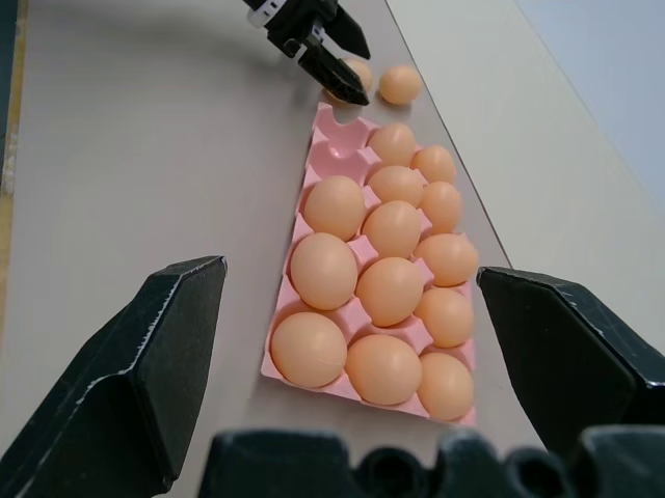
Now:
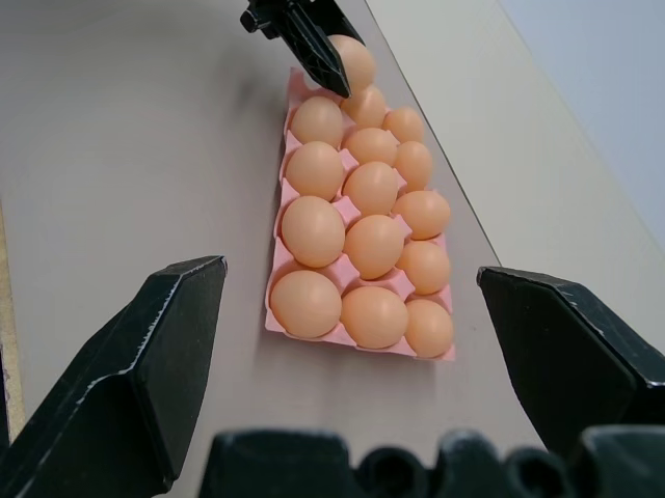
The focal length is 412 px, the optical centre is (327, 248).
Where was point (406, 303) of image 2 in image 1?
[421, 356]
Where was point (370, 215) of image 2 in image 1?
[388, 257]
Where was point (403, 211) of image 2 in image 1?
[426, 254]
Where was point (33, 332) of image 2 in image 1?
[18, 357]
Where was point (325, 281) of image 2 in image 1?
[331, 326]
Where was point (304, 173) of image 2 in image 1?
[321, 209]
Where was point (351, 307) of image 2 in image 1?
[359, 356]
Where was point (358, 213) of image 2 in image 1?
[376, 254]
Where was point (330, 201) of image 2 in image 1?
[346, 240]
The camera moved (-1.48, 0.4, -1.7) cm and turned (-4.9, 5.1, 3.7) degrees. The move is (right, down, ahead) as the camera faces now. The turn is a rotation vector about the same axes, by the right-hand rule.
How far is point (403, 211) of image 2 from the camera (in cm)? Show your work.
Same point in image 1: (426, 254)
Lens distortion: small
Without the rotation = (426, 254) rotated by (4.9, -5.1, -3.7) degrees = (387, 214)
Shift in x = 387 − 403 = -16 px
Pixels from centre = 387 − 327 = 60 px
Depth = (focal length × move right − pixels from centre × move ahead) / shift = (412 × (-1.48) − 60 × (-1.7)) / (-16) = (-609.76 − (-102)) / (-16) = -507.76 / (-16) = 31.7 cm
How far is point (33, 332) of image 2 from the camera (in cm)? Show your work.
Same point in image 1: (18, 357)
Lens distortion: small
Without the rotation = (18, 357) rotated by (4.9, -5.1, -3.7) degrees = (-29, 348)
Shift in x = -29 − 33 = -62 px
Pixels from centre = -29 − 327 = -356 px
Depth = (focal length × move right − pixels from centre × move ahead) / shift = (412 × (-1.48) − (-356) × (-1.7)) / (-62) = (-609.76 − 605.2) / (-62) = -1214.96 / (-62) = 19.6 cm
